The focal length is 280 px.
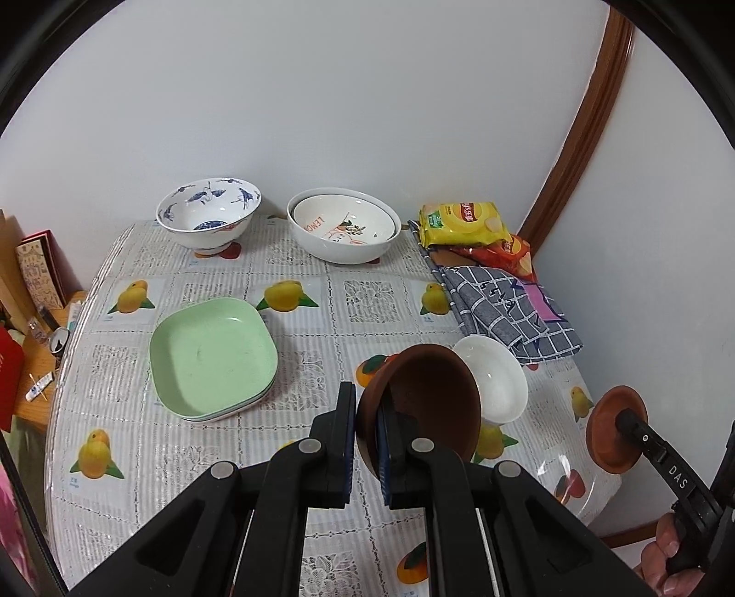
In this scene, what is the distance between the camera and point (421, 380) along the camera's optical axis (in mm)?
141

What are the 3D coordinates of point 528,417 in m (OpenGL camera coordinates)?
(0.249, -0.147, -0.357)

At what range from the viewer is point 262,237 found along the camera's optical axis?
474 mm

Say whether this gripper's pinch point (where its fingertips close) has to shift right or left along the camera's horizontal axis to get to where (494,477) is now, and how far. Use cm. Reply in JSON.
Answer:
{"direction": "right", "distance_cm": 3.7}

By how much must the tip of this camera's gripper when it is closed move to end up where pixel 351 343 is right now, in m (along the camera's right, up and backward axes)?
(-0.016, 0.004, -0.241)

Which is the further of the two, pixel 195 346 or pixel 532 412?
pixel 532 412

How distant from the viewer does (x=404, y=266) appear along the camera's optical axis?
50.7 centimetres

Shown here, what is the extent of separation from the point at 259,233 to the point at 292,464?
484mm

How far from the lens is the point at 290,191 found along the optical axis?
0.504m

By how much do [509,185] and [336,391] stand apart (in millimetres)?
628

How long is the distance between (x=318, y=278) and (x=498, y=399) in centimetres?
31.4

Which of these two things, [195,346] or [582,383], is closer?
[195,346]

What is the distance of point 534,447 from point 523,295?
0.282 m

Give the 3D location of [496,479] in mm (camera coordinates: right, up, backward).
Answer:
(36, -44, -62)

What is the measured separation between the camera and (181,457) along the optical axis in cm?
22.6

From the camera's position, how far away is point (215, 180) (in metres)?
0.425

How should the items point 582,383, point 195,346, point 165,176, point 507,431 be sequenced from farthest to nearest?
point 582,383 → point 165,176 → point 507,431 → point 195,346

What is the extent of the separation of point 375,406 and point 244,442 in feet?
0.738

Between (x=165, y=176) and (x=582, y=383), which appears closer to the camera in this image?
(x=165, y=176)

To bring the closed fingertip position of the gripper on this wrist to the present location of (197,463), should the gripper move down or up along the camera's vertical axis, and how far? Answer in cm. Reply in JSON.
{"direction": "down", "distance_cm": 11.3}

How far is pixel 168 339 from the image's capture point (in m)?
0.283

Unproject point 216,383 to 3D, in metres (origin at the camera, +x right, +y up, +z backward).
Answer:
(-0.162, -0.070, -0.278)

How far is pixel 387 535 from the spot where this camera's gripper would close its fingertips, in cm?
21.1

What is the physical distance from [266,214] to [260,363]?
345mm

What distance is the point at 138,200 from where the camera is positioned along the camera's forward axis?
402 millimetres

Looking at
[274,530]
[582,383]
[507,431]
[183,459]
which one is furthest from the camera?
[582,383]

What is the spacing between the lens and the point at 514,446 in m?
0.323
